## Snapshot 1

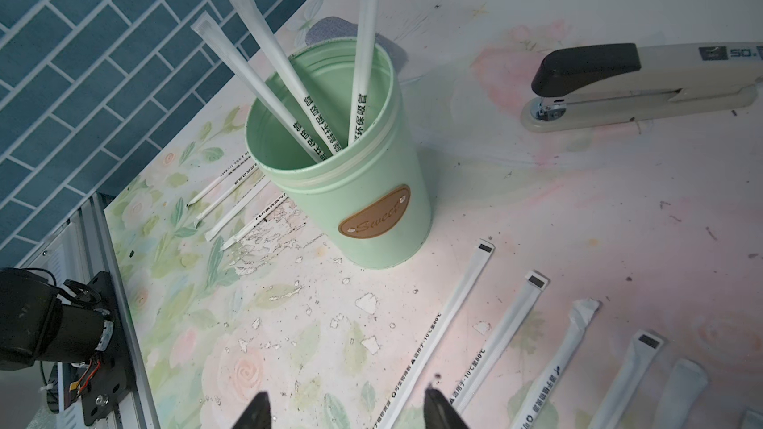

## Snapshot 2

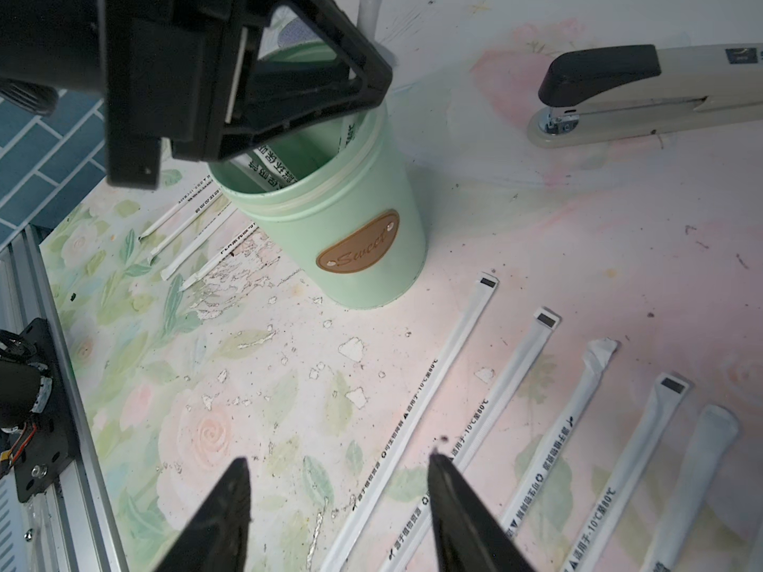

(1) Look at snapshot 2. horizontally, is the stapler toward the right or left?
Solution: right
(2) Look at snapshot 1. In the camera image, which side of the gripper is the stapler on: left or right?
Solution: right
